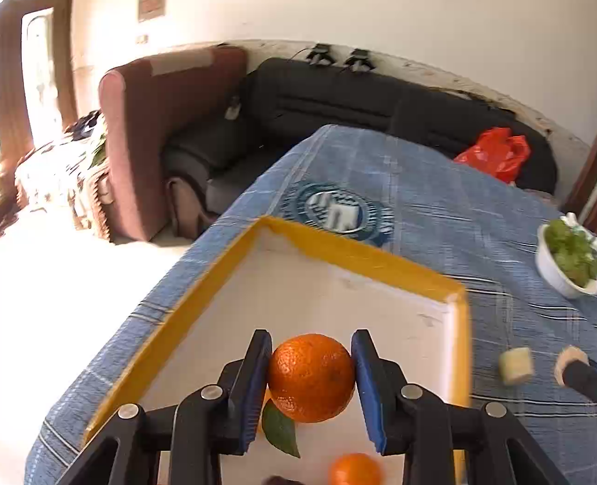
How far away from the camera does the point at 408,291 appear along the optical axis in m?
0.276

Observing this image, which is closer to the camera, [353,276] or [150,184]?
[353,276]

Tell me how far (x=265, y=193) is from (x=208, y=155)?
88.1 cm

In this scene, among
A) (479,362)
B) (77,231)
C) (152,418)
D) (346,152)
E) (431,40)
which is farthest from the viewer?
(77,231)

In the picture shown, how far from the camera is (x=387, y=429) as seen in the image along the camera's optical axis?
60mm

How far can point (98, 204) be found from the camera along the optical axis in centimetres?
121.0

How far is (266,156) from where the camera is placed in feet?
4.458

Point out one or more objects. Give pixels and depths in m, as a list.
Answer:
- orange (311, 377): 0.094 m
- yellow tray (361, 258): 0.280 m

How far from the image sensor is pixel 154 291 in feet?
0.830

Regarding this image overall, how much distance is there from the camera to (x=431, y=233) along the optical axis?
37.1 cm

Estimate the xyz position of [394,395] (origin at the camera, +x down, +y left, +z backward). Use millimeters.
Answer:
(45, -29, -73)

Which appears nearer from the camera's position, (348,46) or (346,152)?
(346,152)

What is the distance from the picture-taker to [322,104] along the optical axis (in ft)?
4.465

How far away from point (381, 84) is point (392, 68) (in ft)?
0.694

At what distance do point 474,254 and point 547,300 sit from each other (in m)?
0.139

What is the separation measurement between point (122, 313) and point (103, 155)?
904 mm

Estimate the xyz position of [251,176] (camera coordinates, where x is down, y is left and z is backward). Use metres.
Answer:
(-0.284, 0.201, -1.189)

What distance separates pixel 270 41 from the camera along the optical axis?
1.454m
